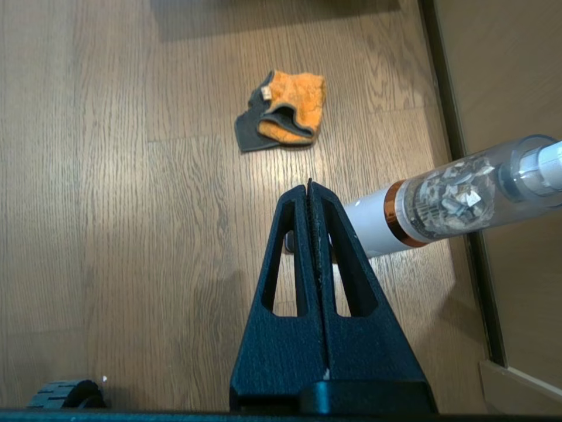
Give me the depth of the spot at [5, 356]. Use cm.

Looks like 59.1 cm.

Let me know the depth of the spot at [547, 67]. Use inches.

The camera is 15.1 in from the spot at [547, 67].

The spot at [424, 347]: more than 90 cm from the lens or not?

No.

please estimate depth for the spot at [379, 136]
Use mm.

631 mm from the camera.

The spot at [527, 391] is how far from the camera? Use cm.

About 45.6 cm from the camera.

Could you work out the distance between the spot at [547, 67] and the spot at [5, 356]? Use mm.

Roughly 844 mm.

